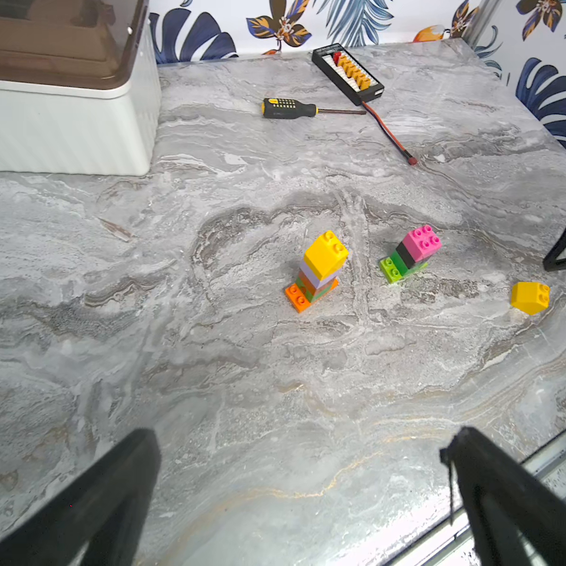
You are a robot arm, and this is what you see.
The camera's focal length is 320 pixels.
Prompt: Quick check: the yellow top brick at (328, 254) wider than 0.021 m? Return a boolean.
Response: True

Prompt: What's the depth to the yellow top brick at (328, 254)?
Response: The yellow top brick at (328, 254) sits about 32.0 cm away.

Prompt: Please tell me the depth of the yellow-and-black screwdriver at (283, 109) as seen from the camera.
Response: Looks like 51.6 cm.

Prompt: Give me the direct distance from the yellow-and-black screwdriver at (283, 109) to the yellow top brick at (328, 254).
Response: Around 30.7 cm.

